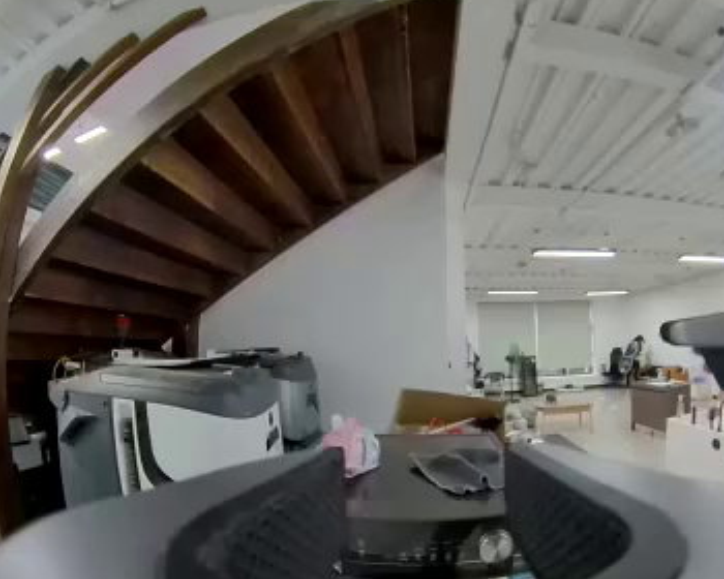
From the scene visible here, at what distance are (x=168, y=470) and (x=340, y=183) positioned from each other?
5.501 ft

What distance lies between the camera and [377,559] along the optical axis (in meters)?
0.468

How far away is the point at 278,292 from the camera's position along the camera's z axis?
6.865 feet

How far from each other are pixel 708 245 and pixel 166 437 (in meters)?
5.902

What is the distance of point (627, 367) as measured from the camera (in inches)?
156.60

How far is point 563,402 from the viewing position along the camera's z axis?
413.0 centimetres

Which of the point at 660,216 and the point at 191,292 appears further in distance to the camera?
the point at 660,216

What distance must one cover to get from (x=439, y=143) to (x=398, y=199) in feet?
1.641

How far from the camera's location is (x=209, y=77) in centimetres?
92.4

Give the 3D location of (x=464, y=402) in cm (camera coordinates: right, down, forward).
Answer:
(49.1, 56.1, 141.4)

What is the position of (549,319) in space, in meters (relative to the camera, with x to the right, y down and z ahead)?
(3.081, 0.498, 4.531)

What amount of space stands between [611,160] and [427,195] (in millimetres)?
1574

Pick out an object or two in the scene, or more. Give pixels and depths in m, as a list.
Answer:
- dark panel strip (394, 551): 0.466 m

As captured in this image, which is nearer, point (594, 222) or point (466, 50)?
point (466, 50)

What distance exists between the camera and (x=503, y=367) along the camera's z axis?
14.967 ft

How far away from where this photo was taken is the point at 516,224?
319.7 cm

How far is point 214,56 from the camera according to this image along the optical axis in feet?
3.091
